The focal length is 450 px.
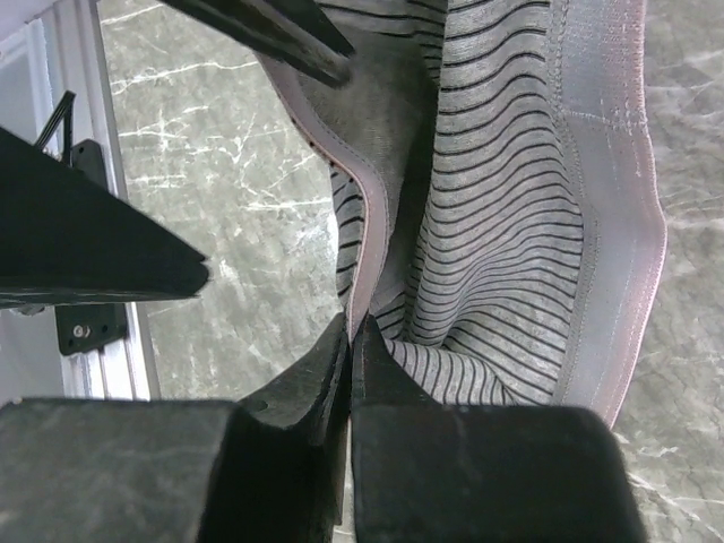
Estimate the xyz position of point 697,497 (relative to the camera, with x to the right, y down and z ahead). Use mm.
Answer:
(177, 124, 239)

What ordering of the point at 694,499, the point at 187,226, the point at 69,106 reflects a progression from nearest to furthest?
the point at 694,499 → the point at 187,226 → the point at 69,106

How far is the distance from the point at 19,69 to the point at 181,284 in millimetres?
557

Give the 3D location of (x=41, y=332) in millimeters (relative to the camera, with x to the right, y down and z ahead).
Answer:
(-311, 59, 416)

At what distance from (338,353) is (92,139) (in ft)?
1.47

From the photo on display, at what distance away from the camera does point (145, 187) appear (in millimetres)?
407

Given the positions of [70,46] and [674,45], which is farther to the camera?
[70,46]

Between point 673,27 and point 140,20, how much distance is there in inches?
18.56

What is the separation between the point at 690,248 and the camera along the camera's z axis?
260 millimetres

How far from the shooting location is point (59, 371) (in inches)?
15.73

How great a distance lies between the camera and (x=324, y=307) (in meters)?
0.33

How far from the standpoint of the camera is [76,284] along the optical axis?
0.322 feet

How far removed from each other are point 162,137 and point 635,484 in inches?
17.78

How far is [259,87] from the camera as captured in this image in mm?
385

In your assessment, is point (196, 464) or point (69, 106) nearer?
point (196, 464)

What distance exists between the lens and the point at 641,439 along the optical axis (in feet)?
0.82

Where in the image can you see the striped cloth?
(498, 226)

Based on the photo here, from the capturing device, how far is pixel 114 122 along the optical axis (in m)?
0.43
